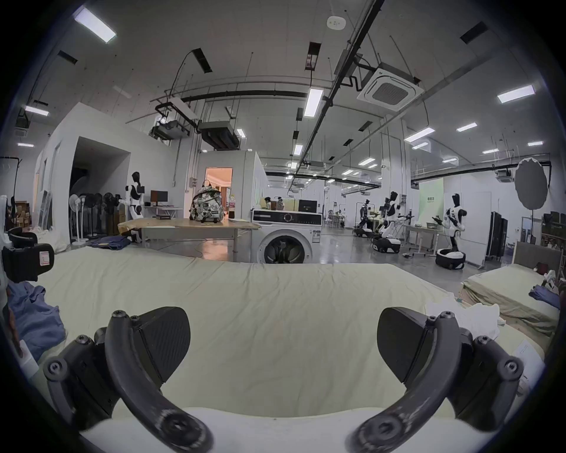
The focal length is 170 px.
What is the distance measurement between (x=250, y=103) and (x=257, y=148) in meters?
2.777

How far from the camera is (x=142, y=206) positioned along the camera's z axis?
2987 mm

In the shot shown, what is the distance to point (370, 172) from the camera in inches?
291.88

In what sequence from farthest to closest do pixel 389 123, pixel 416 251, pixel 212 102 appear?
1. pixel 212 102
2. pixel 389 123
3. pixel 416 251

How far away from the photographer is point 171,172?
204.55 inches

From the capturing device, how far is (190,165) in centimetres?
546.8

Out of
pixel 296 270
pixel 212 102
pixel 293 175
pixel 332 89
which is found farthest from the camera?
pixel 293 175

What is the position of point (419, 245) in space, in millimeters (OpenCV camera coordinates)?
(3541, 483, 3378)

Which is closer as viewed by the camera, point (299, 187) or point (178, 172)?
point (178, 172)

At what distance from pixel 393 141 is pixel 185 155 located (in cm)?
823.1

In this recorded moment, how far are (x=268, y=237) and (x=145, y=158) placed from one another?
5464 millimetres

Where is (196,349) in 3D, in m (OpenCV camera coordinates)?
(-0.181, 0.258, 0.259)

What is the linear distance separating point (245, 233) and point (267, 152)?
785.2 cm

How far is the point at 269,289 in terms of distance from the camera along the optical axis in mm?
584

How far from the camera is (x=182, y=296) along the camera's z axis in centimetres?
45.0

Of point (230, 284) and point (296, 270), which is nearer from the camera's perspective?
point (230, 284)

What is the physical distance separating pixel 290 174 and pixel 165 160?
5.464 m

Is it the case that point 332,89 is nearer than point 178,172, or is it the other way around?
point 332,89

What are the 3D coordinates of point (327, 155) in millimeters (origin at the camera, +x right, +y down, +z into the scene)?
(2391, -3799, 8323)

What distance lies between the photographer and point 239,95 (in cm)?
318.3

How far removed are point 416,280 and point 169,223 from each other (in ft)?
4.855

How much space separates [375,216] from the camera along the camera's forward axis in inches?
243.34

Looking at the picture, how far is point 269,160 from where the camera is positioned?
822.9 centimetres
